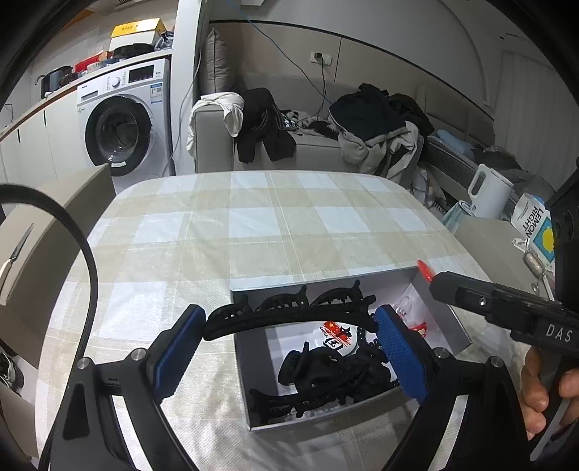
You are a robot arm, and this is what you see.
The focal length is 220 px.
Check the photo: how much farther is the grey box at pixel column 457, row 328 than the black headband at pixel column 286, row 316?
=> 4.1 cm.
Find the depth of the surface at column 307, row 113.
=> 125.7 cm.
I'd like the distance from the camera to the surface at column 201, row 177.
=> 42.8 cm.
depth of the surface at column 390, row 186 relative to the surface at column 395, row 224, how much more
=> 13.9 cm.
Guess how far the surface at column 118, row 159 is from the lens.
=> 89.6 cm.
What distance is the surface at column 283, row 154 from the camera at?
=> 101.0 cm.
